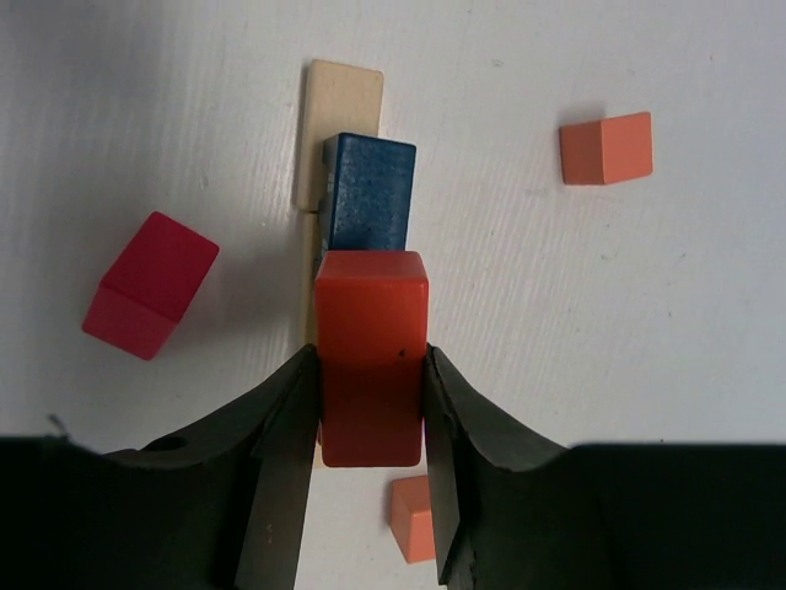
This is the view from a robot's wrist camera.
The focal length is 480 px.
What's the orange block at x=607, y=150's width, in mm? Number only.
29
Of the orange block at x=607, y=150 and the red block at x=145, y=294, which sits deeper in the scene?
orange block
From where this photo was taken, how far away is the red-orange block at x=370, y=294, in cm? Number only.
12.3
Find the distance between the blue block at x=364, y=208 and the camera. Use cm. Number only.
17.6
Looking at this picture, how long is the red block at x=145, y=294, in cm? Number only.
5.6
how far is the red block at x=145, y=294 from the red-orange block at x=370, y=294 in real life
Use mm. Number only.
99
